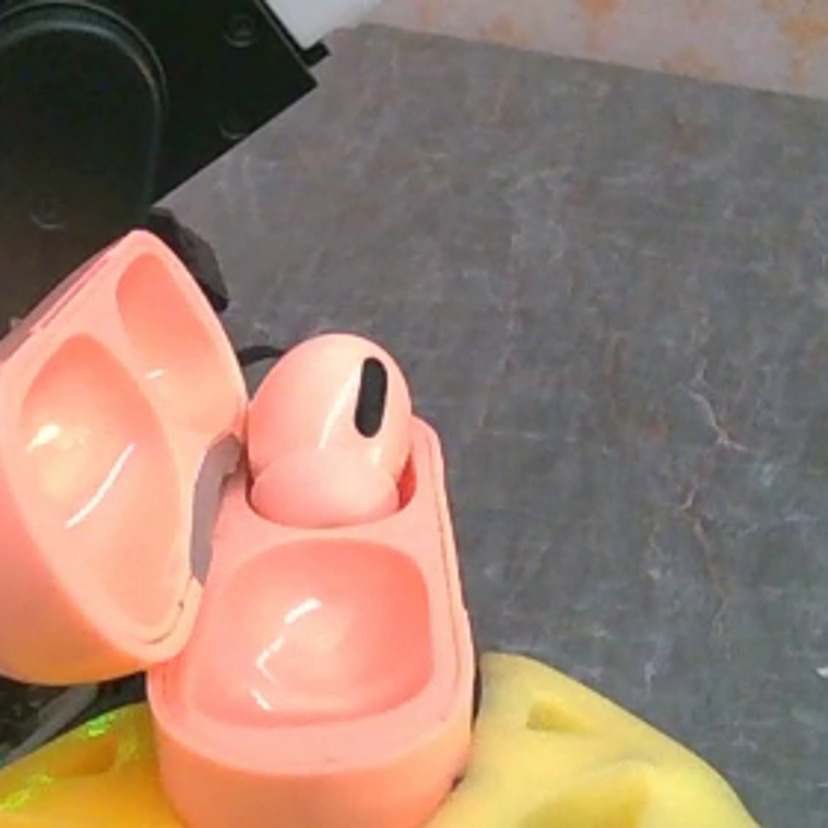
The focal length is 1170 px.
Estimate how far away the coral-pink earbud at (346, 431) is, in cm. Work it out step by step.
True size ≈ 1.4 cm
Opposite edges: (249, 431), (409, 431)
Apparent size = 409 − 249 = 160 px
Depth = focal length × true size / apparent size = 1170 × 1.4 / 160 = 10.2 cm
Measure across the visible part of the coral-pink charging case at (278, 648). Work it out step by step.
True size ≈ 4.1 cm
Opposite edges: (23, 326), (418, 825)
Apparent size = √((418 − 23)² + (825 − 326)²) = 636 px
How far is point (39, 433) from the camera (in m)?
0.080
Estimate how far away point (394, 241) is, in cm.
62.5
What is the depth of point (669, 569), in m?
0.424
